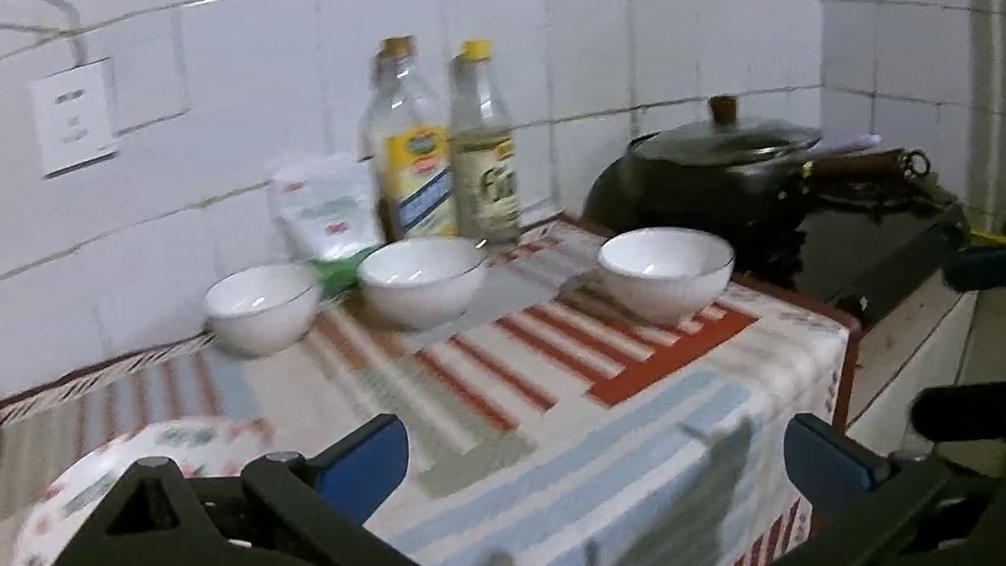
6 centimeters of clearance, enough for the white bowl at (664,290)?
no
